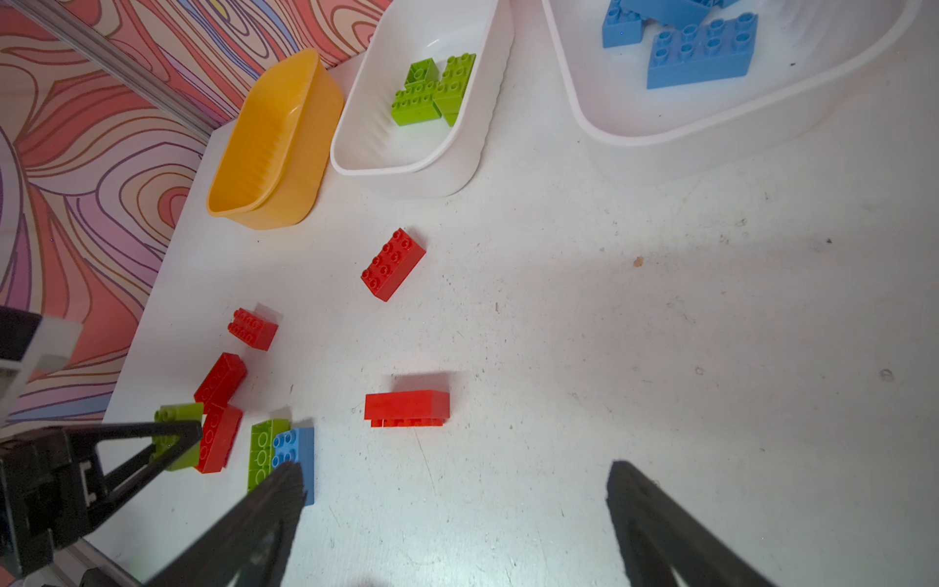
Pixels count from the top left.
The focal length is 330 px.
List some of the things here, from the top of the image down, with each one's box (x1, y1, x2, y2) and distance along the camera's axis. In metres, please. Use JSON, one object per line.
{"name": "blue toy brick", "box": [602, 0, 643, 48], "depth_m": 0.284}
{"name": "white plastic bin", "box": [331, 0, 514, 199], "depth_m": 0.278}
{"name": "white plastic bin", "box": [542, 0, 921, 185], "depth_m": 0.226}
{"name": "blue toy brick", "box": [647, 13, 758, 89], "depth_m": 0.236}
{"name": "yellow plastic bin", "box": [207, 48, 344, 229], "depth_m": 0.532}
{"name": "red toy brick", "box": [361, 228, 425, 302], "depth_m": 0.318}
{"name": "red toy brick", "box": [228, 309, 278, 351], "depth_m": 0.390}
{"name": "red toy brick", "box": [194, 353, 247, 406], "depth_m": 0.388}
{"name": "red toy brick", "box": [364, 390, 450, 428], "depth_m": 0.245}
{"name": "red toy brick", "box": [196, 405, 243, 474], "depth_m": 0.366}
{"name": "blue toy brick", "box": [271, 428, 314, 506], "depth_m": 0.310}

